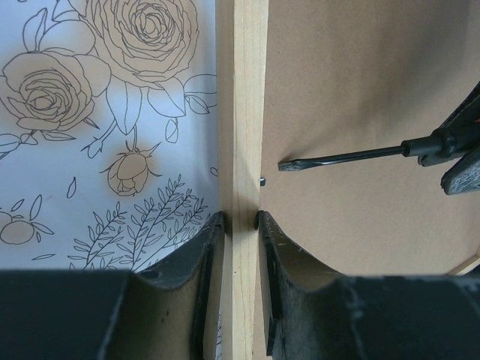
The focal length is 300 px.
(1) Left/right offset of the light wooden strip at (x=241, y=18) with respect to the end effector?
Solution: 1 mm right or so.
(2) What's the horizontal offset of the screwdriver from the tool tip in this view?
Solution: For the screwdriver: 109 mm right.
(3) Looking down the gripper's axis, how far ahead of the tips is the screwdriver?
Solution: Approx. 33 mm.
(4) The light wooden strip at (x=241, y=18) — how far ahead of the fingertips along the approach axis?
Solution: Looks like 37 mm.
